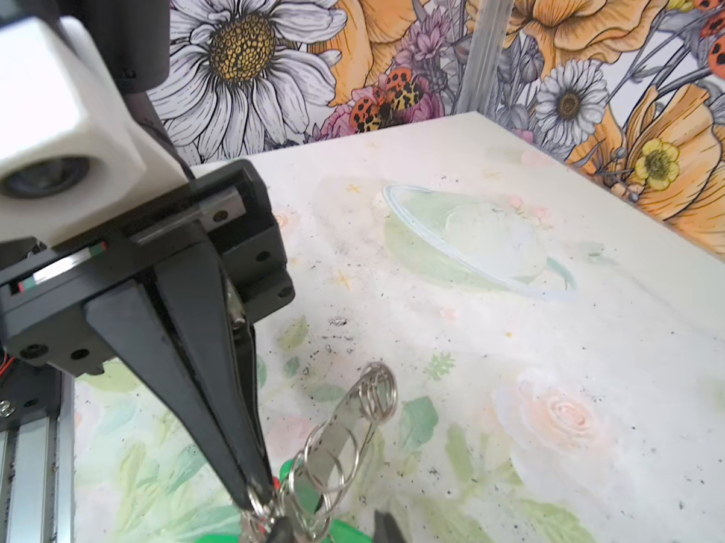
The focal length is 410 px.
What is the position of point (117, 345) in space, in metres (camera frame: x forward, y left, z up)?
(0.123, 0.079, -0.022)

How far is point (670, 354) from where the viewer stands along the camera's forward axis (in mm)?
409

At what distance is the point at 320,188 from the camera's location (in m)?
0.587

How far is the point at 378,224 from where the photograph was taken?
1.752ft

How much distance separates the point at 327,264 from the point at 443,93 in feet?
1.708

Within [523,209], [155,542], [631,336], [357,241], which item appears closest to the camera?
[155,542]

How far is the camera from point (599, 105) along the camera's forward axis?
66.0 centimetres

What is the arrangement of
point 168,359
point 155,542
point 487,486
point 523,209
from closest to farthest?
point 168,359
point 155,542
point 487,486
point 523,209

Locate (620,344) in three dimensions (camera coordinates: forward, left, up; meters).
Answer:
(0.413, -0.250, -0.068)

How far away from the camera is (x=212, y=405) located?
125 mm

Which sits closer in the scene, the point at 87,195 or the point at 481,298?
the point at 87,195

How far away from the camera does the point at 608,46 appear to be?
0.635 m

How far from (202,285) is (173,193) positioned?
37 millimetres

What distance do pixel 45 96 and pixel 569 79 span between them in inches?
30.56

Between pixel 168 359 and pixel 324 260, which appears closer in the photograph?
pixel 168 359

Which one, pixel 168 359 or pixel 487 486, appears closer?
pixel 168 359

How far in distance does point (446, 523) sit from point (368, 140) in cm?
57.0

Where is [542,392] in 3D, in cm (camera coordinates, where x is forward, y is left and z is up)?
(36.5, -15.7, -10.2)

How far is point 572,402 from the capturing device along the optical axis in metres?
0.360

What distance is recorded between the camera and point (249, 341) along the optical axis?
0.569 feet

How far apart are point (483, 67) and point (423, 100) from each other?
0.412 feet

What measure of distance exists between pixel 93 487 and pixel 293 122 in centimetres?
59.0

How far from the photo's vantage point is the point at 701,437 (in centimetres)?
34.6
